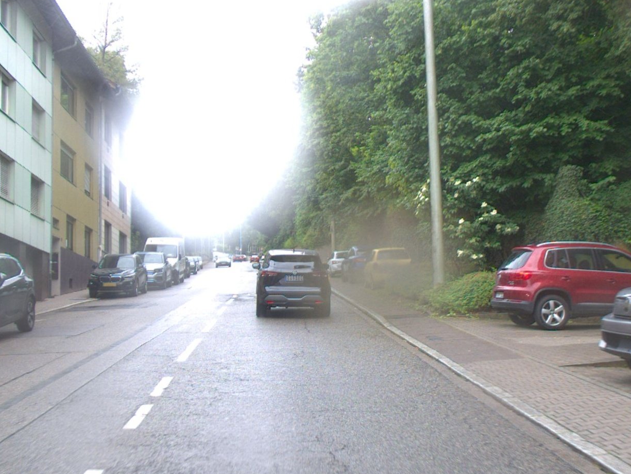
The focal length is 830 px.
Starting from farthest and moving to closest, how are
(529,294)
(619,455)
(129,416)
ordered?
(529,294) > (129,416) > (619,455)

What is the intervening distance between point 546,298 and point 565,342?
92.6 inches

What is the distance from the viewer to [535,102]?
20.3 metres

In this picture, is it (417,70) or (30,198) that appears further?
(30,198)

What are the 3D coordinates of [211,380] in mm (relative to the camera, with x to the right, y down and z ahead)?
(-1281, 1691, 10305)

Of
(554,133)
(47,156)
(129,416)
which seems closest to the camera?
(129,416)

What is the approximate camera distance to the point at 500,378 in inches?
401

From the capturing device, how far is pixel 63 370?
11447mm

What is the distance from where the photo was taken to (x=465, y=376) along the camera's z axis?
1061 cm

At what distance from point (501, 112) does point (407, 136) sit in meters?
2.59

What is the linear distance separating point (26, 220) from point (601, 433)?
989 inches

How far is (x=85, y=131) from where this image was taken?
38.5 meters

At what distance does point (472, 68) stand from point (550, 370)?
44.8ft

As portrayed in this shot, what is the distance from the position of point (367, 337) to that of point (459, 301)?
4.21 meters

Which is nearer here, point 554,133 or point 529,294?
point 529,294

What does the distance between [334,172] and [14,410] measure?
44.3m

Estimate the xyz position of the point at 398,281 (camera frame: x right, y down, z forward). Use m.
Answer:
(2.61, 1.34, 25.93)

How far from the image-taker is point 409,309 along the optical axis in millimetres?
21443

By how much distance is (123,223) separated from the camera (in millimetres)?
47560

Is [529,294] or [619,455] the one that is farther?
[529,294]

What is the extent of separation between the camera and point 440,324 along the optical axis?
17.7 meters

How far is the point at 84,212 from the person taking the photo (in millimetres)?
37651

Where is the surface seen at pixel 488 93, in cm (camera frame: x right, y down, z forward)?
(470, -371, 2249)
